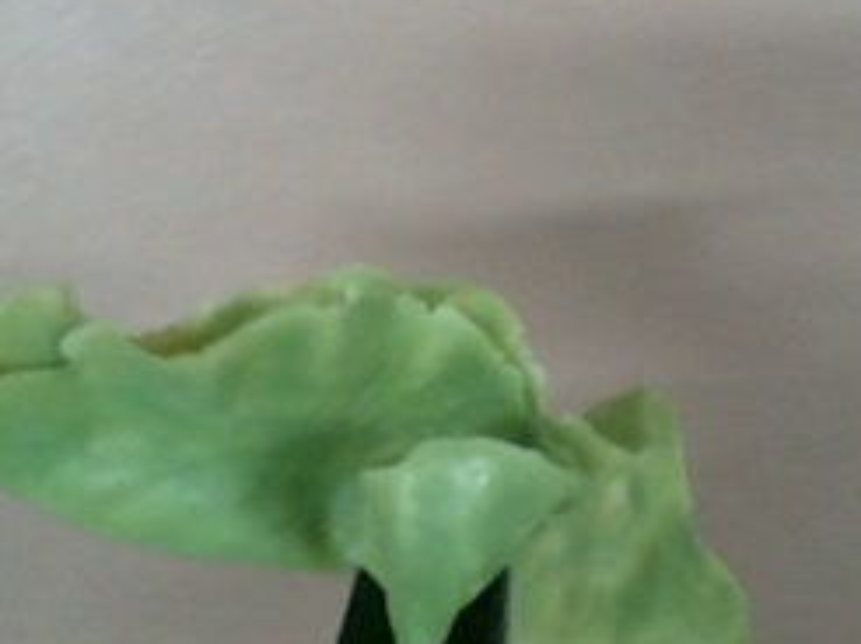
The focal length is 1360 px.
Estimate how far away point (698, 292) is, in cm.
24.8
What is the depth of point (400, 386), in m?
0.137
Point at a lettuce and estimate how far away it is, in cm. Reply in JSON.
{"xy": [344, 421], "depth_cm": 13.7}
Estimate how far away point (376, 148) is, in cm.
24.2
